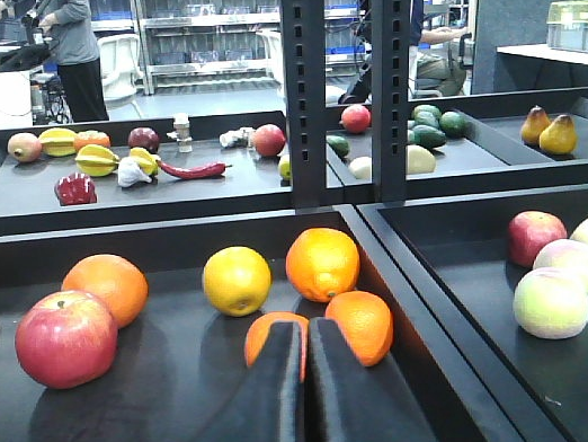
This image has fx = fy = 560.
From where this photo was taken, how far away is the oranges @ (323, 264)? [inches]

26.5 inches.

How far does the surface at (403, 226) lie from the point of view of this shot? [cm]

84.3 centimetres.

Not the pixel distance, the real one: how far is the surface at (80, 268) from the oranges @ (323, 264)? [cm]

28.5 centimetres.

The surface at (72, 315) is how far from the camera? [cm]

56.3 centimetres.

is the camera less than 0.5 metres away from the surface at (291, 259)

No.

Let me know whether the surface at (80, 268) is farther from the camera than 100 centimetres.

No.

